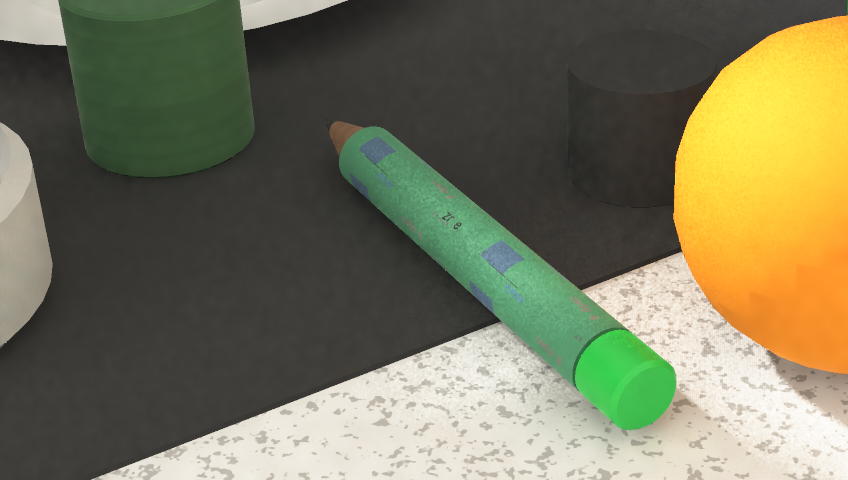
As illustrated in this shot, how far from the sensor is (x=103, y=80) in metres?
0.411

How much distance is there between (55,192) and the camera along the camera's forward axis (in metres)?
0.421

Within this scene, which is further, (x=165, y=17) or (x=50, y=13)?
(x=50, y=13)

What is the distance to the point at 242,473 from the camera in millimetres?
323

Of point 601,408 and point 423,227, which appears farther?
point 423,227

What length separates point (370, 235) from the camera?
1.296 feet

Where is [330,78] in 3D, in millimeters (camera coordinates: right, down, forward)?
(-27, -47, 471)

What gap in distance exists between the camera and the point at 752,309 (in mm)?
319

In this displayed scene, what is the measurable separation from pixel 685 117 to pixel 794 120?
0.083m

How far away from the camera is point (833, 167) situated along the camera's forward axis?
300 mm

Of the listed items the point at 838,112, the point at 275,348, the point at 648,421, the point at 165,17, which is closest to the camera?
the point at 838,112

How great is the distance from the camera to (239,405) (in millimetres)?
339

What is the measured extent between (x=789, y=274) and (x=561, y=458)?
58 mm

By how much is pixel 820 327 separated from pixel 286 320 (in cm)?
12.0

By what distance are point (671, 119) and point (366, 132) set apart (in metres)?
0.076

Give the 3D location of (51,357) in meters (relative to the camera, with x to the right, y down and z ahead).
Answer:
(-0.082, 0.026, 0.358)

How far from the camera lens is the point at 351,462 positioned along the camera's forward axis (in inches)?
12.76

